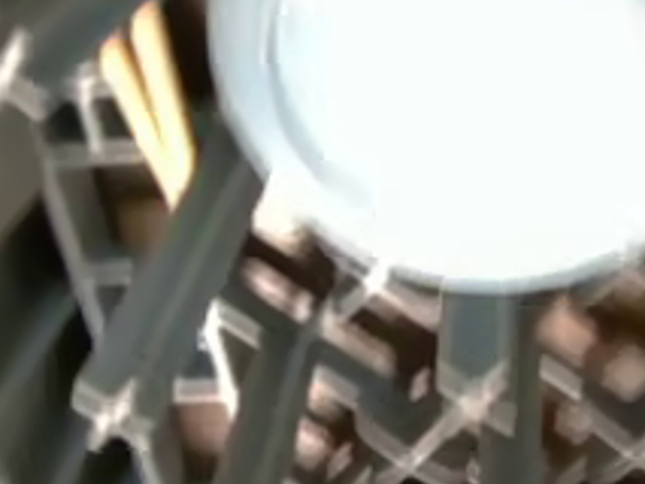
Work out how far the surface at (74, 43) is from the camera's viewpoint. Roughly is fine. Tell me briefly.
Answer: About 13 cm.
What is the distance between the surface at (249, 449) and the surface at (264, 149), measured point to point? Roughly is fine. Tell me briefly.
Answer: Approximately 12 cm.
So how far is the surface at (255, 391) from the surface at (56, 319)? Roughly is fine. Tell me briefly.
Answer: 5 cm or so.
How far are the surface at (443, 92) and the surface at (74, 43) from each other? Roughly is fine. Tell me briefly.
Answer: Somewhere around 6 cm.
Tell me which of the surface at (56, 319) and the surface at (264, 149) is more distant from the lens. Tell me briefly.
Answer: The surface at (56, 319) is the more distant one.
